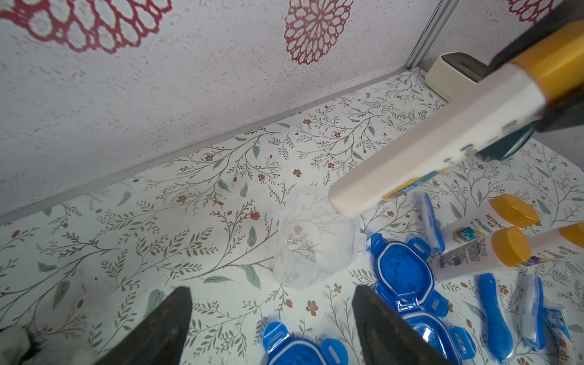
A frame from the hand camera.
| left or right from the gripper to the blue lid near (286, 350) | right |
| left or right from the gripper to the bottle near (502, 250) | right |
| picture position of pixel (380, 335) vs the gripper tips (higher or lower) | lower |
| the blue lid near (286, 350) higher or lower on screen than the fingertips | lower |
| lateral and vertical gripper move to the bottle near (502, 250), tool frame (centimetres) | right: 25 / down: 8 |
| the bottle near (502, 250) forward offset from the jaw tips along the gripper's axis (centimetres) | 11 |
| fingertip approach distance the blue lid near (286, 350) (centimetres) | 7 |
